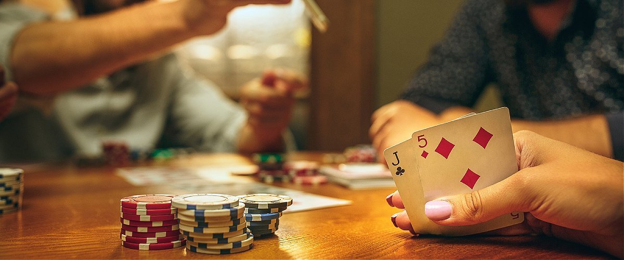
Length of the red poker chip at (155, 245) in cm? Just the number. 3.8
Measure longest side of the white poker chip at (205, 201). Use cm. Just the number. 4.0
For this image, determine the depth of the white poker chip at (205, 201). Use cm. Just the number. 36.5
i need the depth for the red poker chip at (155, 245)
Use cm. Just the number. 36.5
